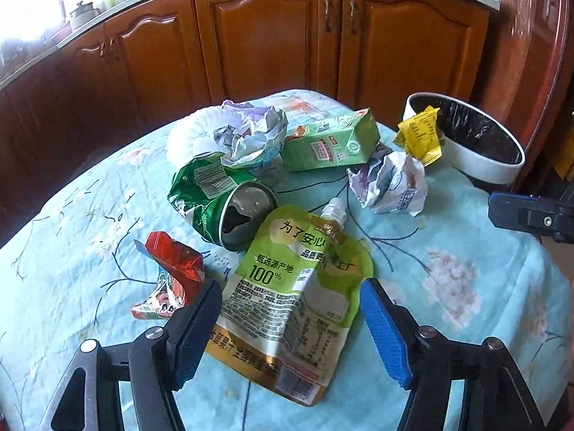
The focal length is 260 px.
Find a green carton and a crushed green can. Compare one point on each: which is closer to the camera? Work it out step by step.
Green carton: at (328, 143), depth ≈ 21.4 cm
Crushed green can: at (226, 212), depth ≈ 17.0 cm
Comparison: 17.0 < 21.4
Closer: crushed green can
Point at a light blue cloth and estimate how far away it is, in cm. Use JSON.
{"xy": [441, 305], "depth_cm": 16.1}
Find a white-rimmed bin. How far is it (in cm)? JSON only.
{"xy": [486, 159], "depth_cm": 22.3}
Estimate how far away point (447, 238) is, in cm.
19.9
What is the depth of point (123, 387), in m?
0.124
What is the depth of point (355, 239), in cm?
20.0
